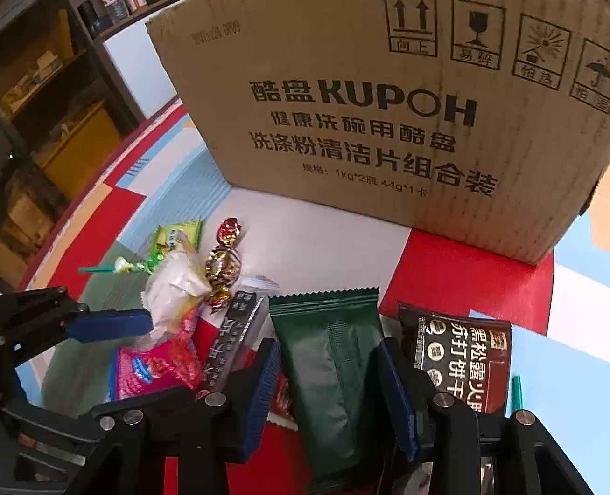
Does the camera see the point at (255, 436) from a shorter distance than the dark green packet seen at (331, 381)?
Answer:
Yes.
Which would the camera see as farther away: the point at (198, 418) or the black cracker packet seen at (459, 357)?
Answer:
The farther one is the black cracker packet seen at (459, 357).
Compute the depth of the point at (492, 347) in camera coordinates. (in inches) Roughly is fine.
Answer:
It's 4 inches away.
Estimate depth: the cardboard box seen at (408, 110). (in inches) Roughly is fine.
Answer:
Somewhere near 4 inches.
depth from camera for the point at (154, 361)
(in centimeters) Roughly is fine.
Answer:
Around 12 centimeters.
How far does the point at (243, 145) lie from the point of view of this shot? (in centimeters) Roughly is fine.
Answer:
17 centimeters from the camera.
